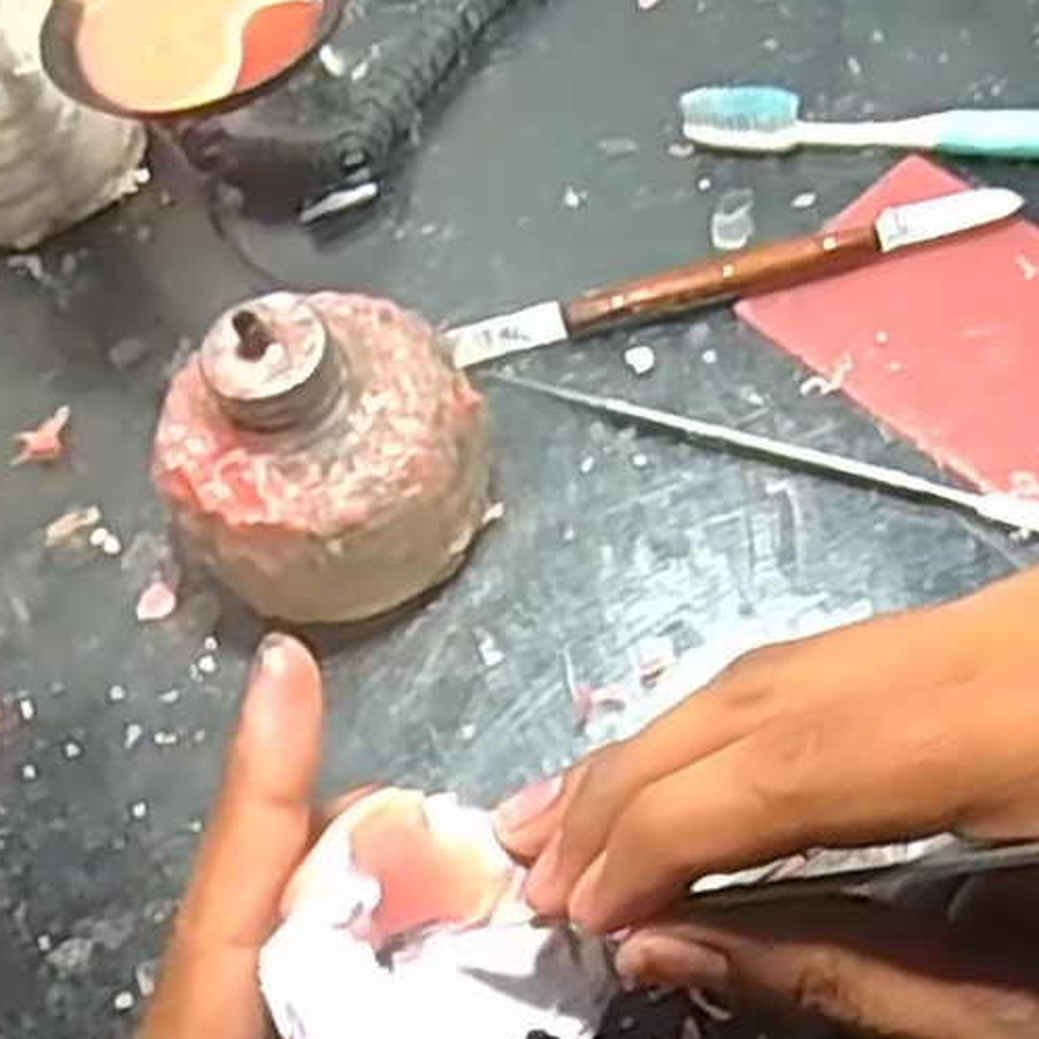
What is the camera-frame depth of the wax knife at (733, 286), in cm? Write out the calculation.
Edge pixels: (450, 354), (1021, 196)
Physical span parallel to the image plane ≈ 16.4 cm
Apparent span = √((1021 - 450)² + (354 - 196)²) = 592 px
Focal length ≈ 1550 px
Depth = focal length · physical span / apparent span = 1550 · 16.4 / 592 = 42.9 cm
